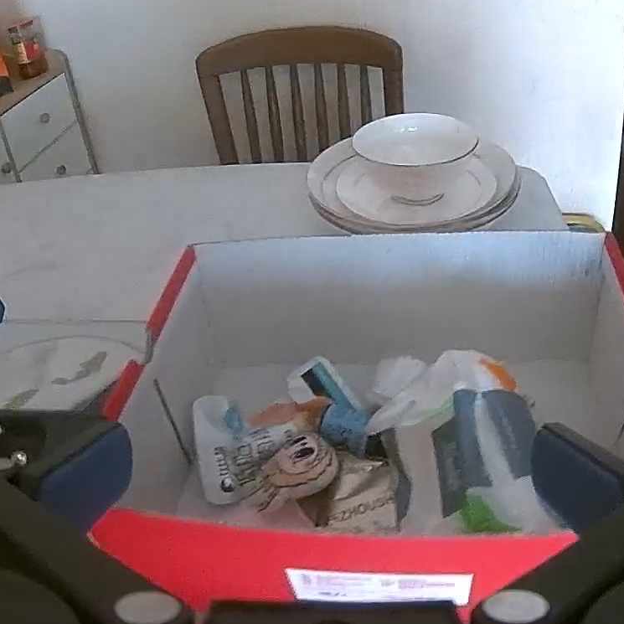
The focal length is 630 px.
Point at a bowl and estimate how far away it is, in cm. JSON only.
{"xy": [415, 140], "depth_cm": 56.4}
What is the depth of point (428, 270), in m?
0.395
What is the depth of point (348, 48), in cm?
117.6
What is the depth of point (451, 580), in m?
0.219
